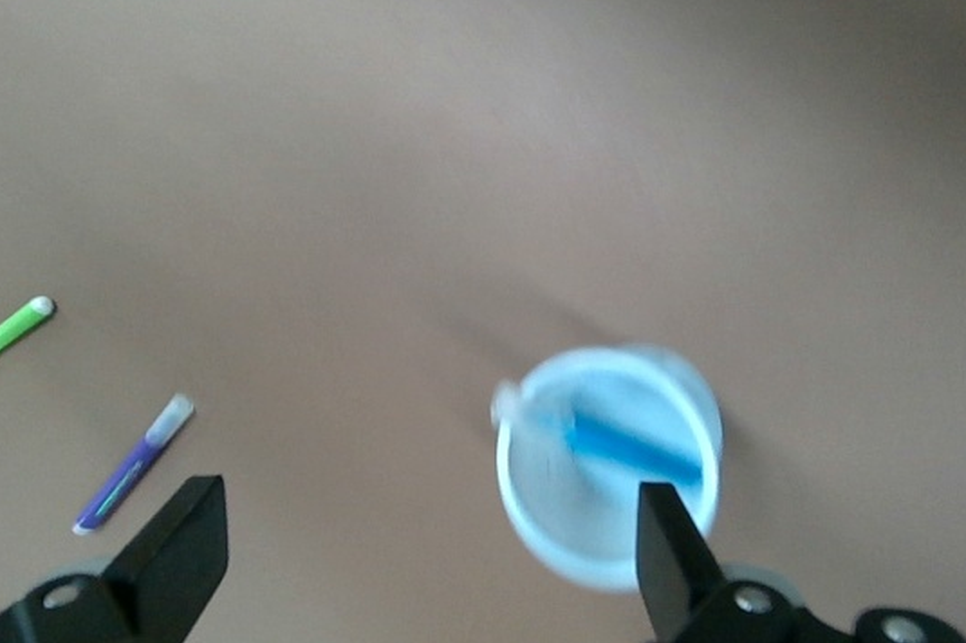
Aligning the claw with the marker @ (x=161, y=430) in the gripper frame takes 8.2 in left and 4.1 in down.
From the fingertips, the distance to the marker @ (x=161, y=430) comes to 15.1 in.
